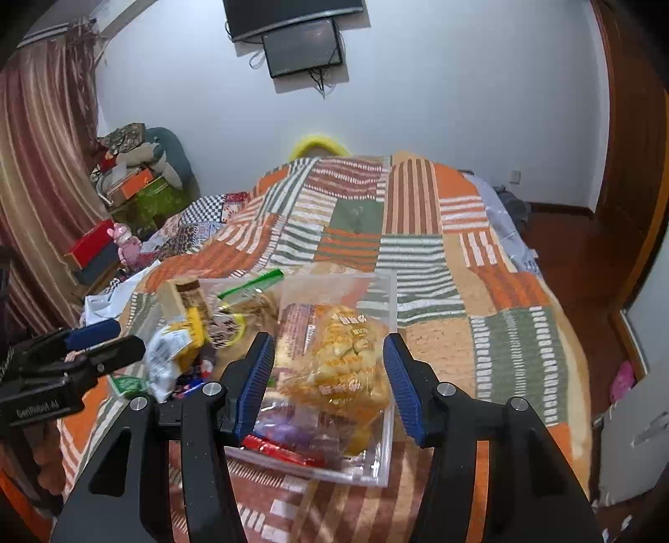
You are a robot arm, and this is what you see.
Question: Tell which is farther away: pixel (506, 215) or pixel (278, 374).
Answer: pixel (506, 215)

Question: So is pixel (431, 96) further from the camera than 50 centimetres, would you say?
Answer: yes

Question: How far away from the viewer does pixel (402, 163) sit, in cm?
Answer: ~63.3 centimetres

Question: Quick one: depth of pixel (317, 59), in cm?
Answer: ~96.4 centimetres

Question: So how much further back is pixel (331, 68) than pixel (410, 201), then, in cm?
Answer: ~50.9 centimetres

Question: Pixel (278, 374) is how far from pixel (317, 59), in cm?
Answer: ~142.3 centimetres

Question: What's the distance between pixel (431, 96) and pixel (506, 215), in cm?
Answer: ~102.7 centimetres

